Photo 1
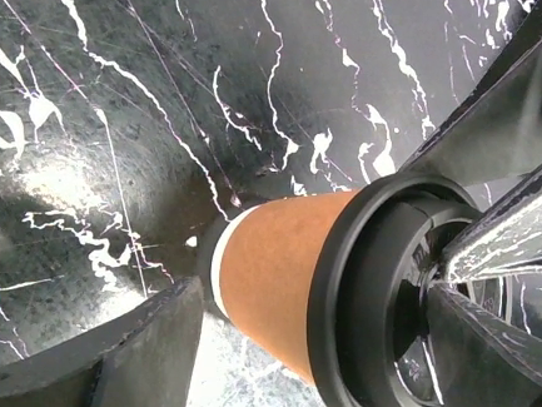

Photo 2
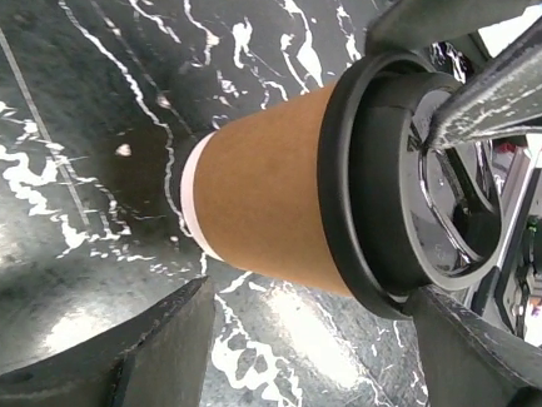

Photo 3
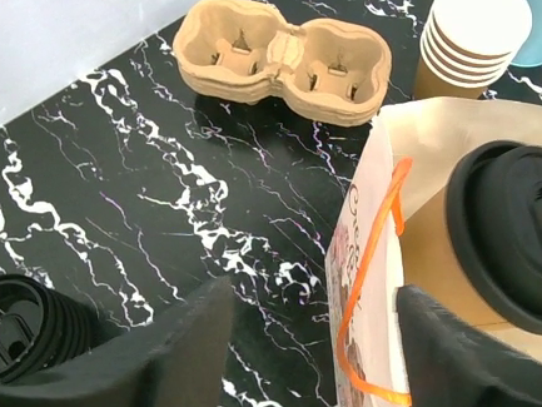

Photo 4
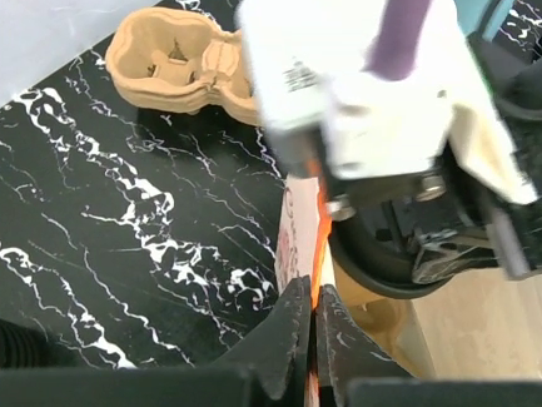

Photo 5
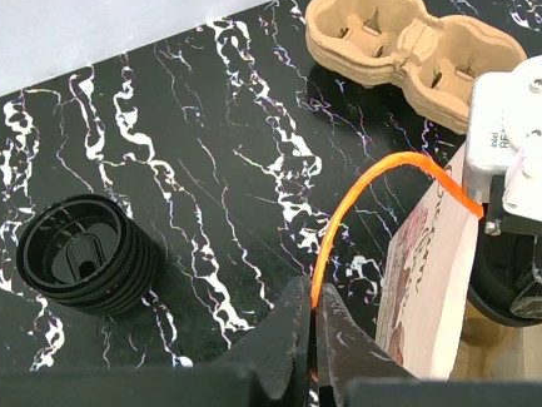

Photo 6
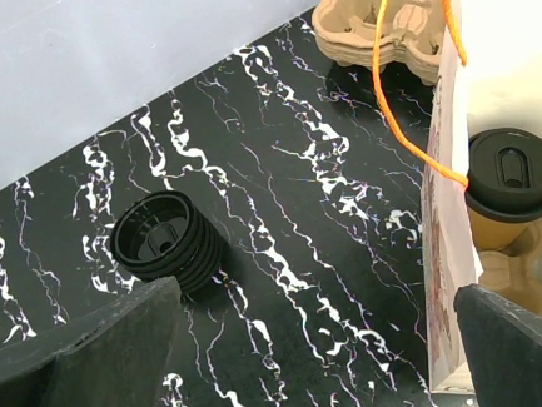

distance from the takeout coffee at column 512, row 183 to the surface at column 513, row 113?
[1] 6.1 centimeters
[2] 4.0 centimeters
[1]
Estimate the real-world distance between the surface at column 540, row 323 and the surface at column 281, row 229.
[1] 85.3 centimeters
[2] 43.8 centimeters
[2]
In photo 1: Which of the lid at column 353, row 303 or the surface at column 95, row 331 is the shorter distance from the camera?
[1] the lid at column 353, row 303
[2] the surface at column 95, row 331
[2]
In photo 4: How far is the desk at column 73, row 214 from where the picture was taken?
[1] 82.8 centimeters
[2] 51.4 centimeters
[2]
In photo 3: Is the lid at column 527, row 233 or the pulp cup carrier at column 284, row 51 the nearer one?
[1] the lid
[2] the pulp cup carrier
[1]
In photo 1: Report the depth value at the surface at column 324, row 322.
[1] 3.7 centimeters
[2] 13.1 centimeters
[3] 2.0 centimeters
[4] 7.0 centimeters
[2]
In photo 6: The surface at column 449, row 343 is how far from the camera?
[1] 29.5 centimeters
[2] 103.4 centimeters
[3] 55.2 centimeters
[1]
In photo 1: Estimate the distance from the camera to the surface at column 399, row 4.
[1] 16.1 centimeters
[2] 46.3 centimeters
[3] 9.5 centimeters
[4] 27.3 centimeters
[4]
